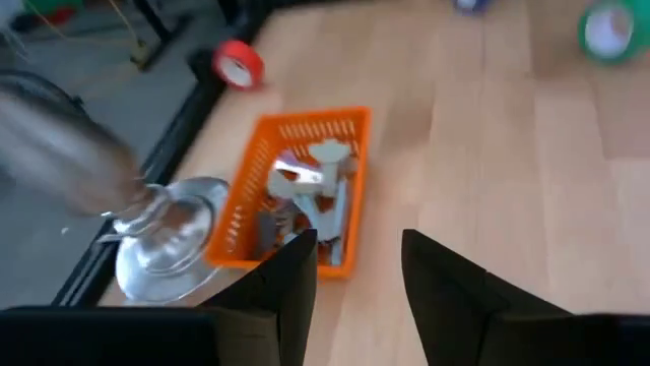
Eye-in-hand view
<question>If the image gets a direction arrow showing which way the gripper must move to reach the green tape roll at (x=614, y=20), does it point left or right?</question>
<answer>right</answer>
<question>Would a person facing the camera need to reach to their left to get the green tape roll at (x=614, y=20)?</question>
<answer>yes</answer>
